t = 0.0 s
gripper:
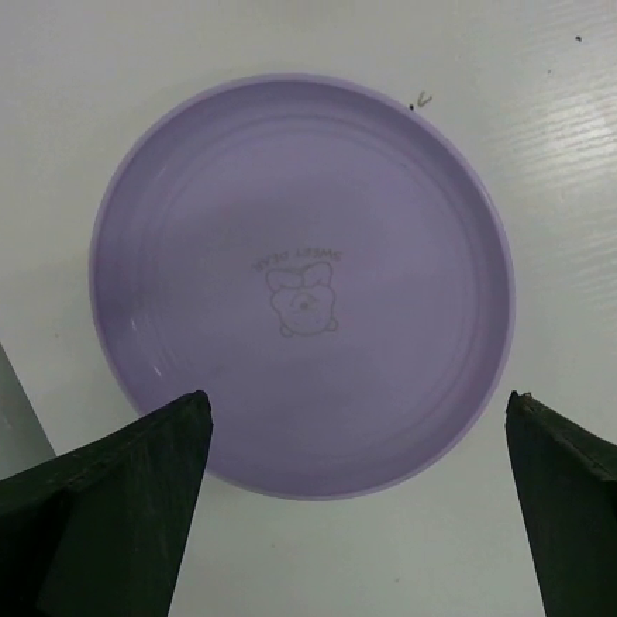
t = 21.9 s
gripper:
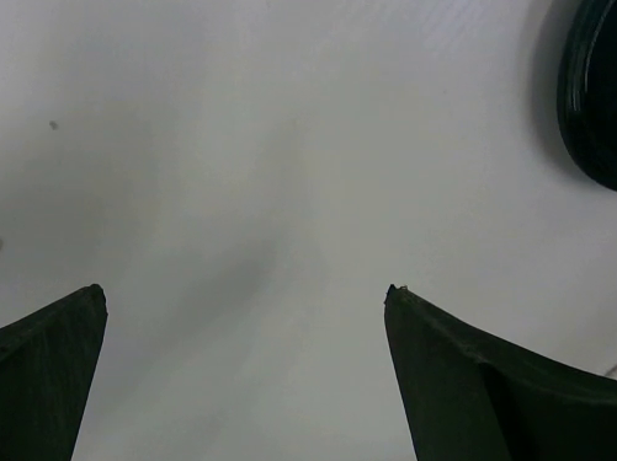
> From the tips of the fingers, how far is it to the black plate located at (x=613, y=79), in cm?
around 20.5 centimeters
